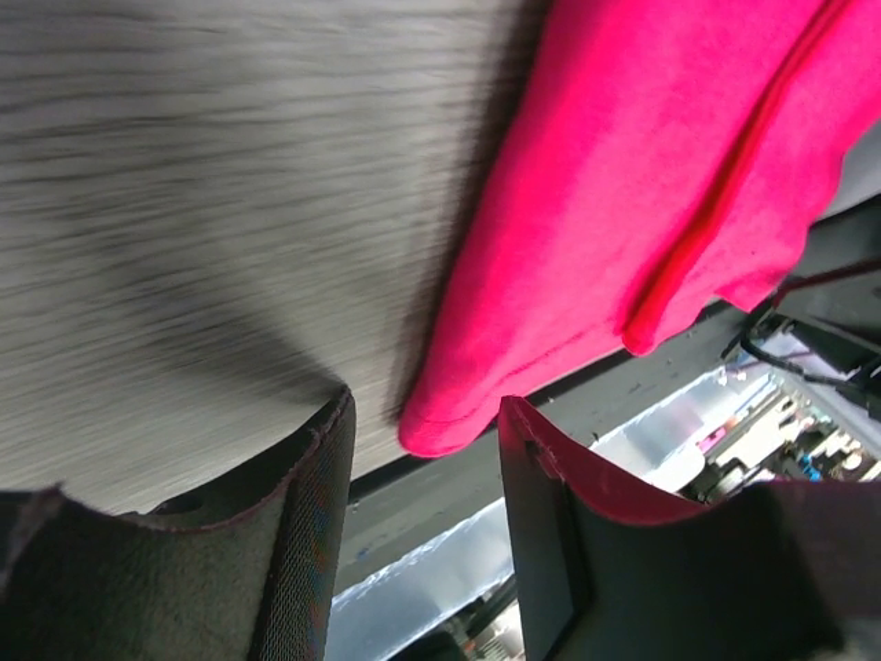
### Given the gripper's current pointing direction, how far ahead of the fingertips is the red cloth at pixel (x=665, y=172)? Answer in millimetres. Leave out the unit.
37

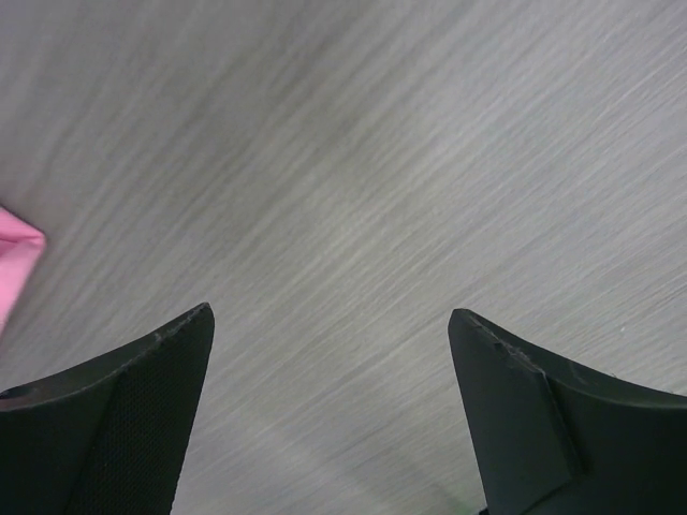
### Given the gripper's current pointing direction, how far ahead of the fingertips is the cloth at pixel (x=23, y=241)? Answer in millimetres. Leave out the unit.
131

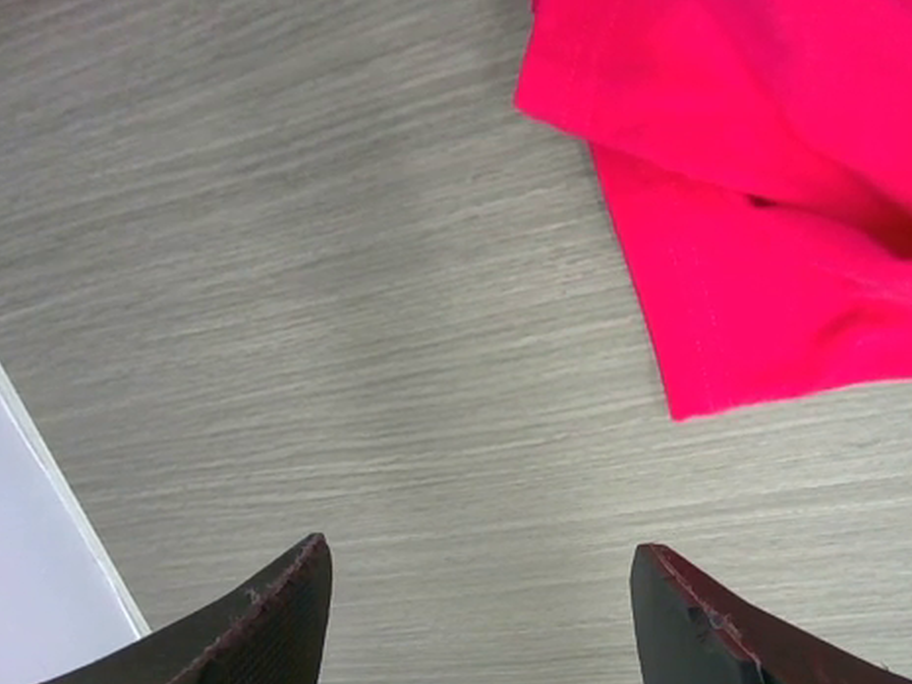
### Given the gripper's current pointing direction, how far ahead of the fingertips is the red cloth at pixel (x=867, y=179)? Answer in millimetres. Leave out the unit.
121

